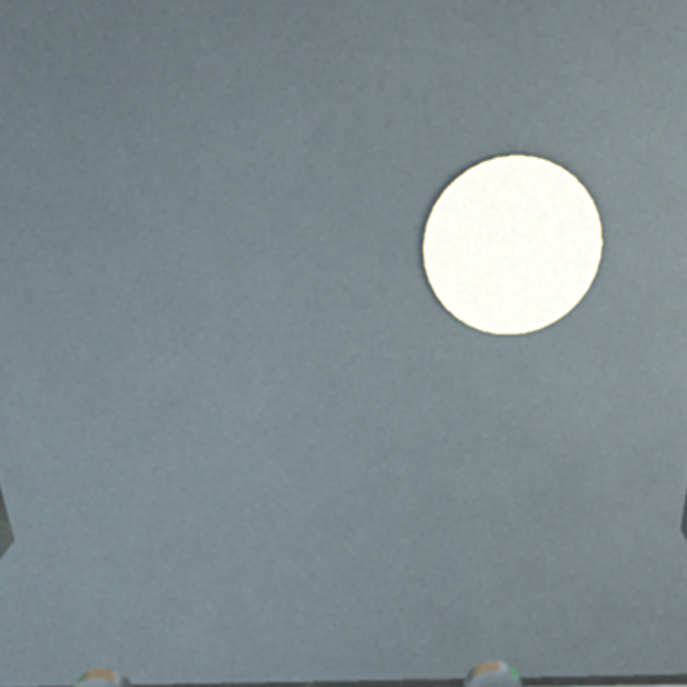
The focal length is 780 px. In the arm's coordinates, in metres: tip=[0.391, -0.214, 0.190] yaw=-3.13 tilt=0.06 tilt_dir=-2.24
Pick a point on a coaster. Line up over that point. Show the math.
Coaster: at (512, 245)
Where the gripper would land: (365, 203)
Gap right in the picture ≈ 0.073 m
Gap up in the picture ≈ -0.021 m
Picture right, in the arm's axes = (cos(yaw), sin(yaw)) = (cos(-3.13), sin(-3.13)) = (-1.000, -0.012)
Picture up, in the arm's axes = (-sin(yaw), cos(yaw)) = (0.012, -1.000)
Move = gap right * picture right + gap up * picture up = 0.073 * (-1.000, -0.012) + (-0.021) * (0.012, -1.000) = (-0.073, 0.020) m
Target = tip + move = (0.391, -0.214) + (-0.073, 0.020) = (0.318, -0.194) m
Length of the move = sqrt((-0.073)^2 + 0.020^2) = 0.076 m
Lined up before moving (within 0.02 m)? 0.076 >= 0.02, so no
